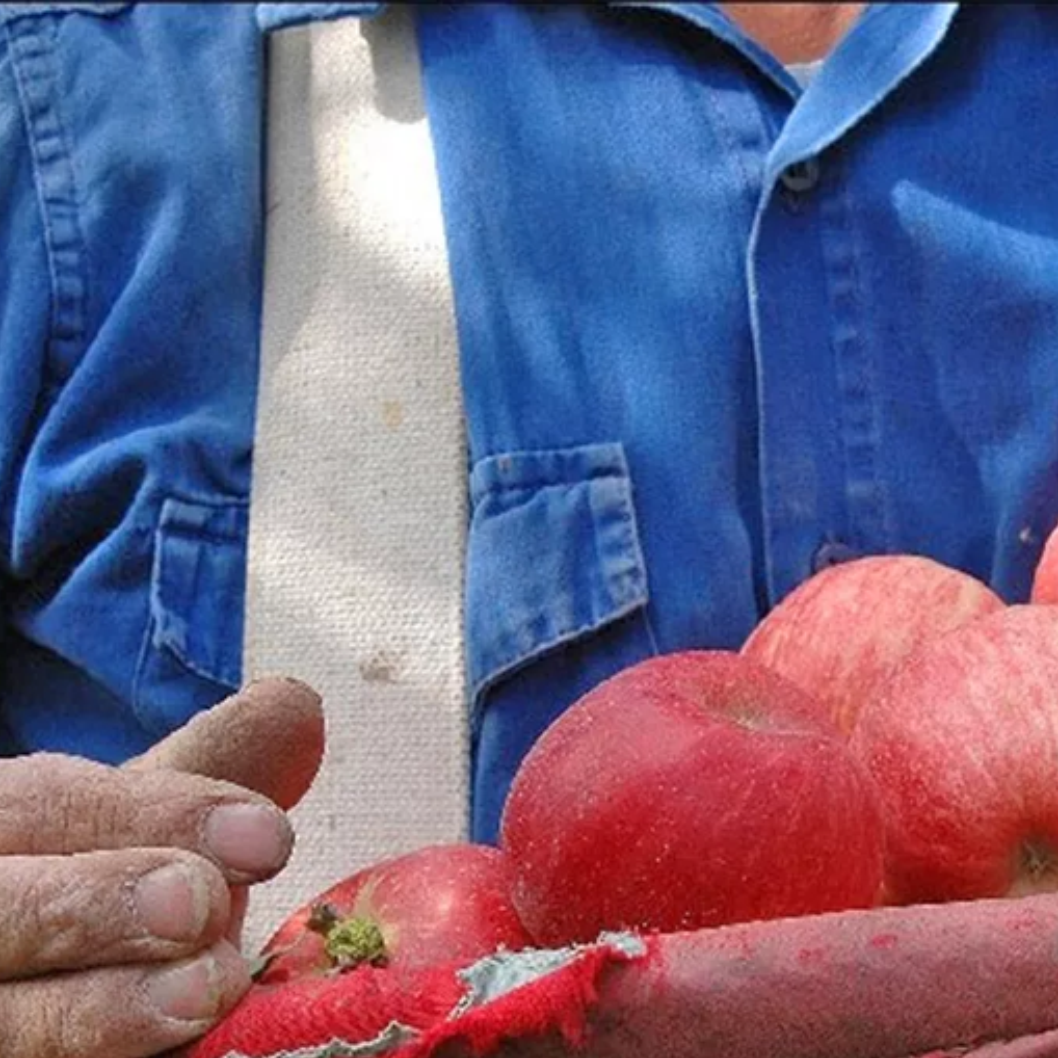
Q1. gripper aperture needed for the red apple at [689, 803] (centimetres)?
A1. 7.8 cm

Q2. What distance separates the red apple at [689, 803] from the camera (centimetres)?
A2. 91.9 cm

